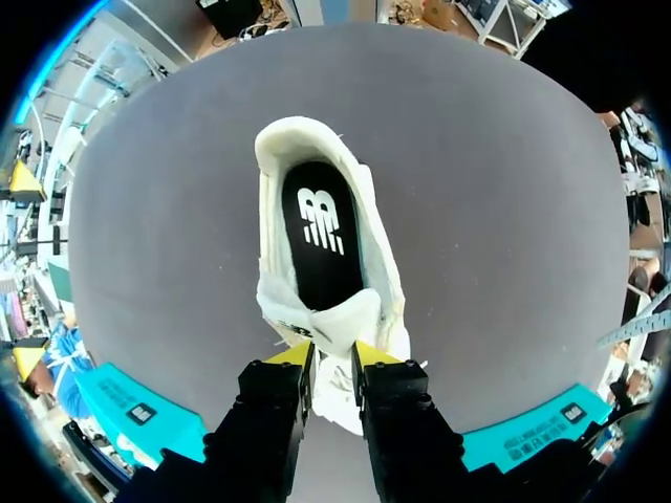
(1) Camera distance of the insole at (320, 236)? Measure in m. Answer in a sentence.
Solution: The depth of the insole at (320, 236) is 0.181 metres.
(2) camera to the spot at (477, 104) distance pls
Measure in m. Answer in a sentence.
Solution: The estimated depth of the spot at (477, 104) from the camera is 0.191 metres.
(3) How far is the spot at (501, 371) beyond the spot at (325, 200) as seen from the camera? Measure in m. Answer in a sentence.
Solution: Relative to the camera, the spot at (501, 371) is deeper than the spot at (325, 200) by 0.027 metres.
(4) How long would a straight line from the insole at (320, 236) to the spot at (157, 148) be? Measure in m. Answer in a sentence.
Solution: The direct distance between the insole at (320, 236) and the spot at (157, 148) works out to 0.322 metres.
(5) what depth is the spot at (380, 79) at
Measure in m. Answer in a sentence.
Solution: The spot at (380, 79) appears at a camera distance of 0.204 metres.
